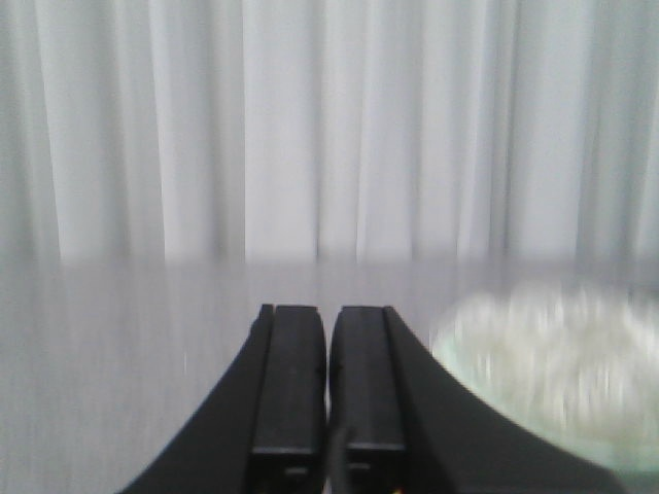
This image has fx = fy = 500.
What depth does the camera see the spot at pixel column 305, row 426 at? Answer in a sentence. From the lens, the spot at pixel column 305, row 426 is about 76 millimetres away.
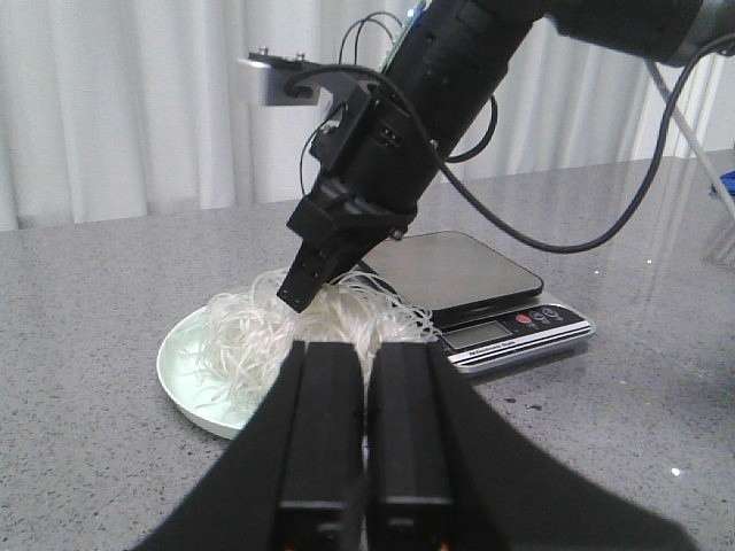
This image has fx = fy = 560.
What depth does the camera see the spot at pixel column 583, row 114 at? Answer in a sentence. From the lens, the spot at pixel column 583, row 114 is about 1023 millimetres away.
